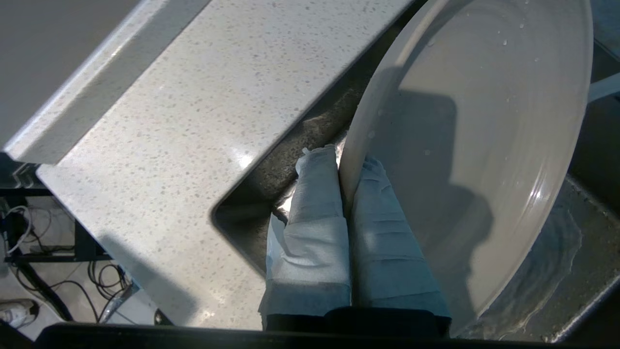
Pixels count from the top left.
deeper of point (360,33) and point (253,202) = point (253,202)
estimated depth of point (140,94) (centimeters) = 32.5
range point (253,202) to point (131,94) (centimeters) = 18.4
dist point (140,94) to point (360,33) (centimeters) = 23.6
camera range to point (588,228) (centimeters) = 50.3
distance camera to point (131,94) (centimeters) = 32.6
distance camera to point (189,143) (centimeters) = 32.0
depth to point (37,117) (centimeters) = 29.0
